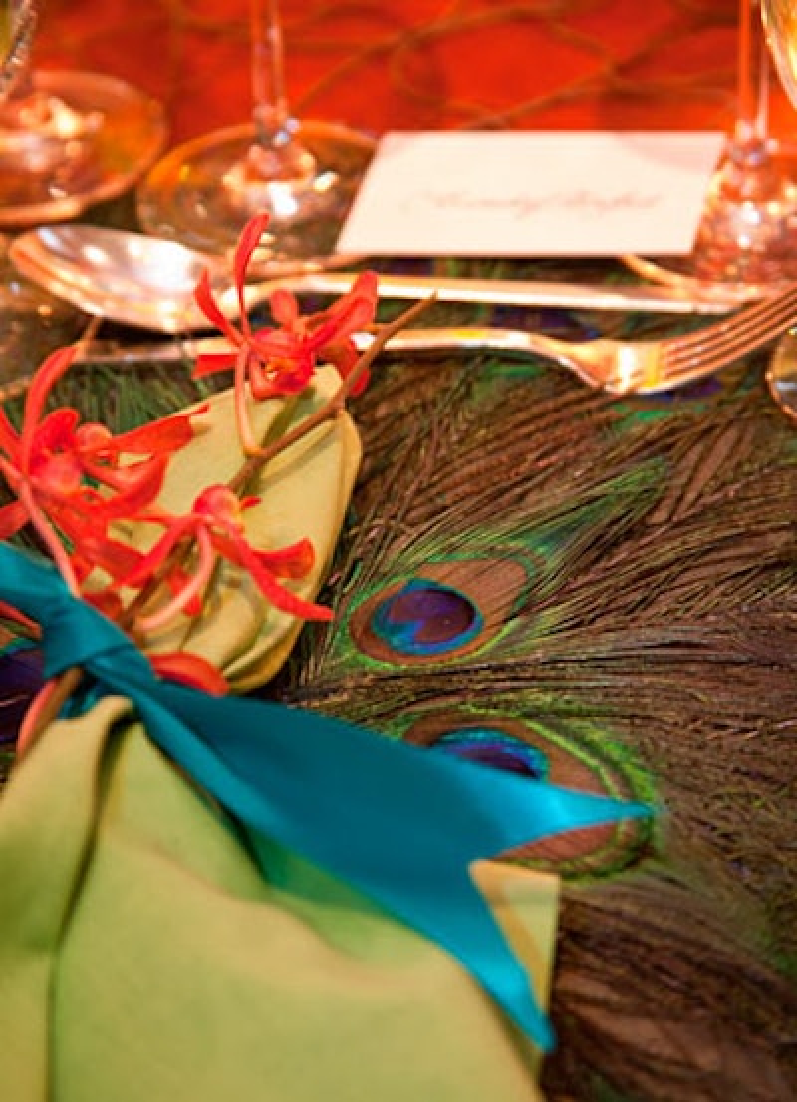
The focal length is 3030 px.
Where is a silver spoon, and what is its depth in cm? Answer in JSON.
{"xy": [178, 266], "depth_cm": 72.7}
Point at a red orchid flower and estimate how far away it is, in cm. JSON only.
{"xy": [285, 337], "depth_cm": 62.2}
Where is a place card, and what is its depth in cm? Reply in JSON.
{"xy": [532, 194], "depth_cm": 75.7}
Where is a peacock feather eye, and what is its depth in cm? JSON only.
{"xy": [550, 768], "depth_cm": 57.6}
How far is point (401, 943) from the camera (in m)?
0.527
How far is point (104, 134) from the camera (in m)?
0.822
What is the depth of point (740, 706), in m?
0.582
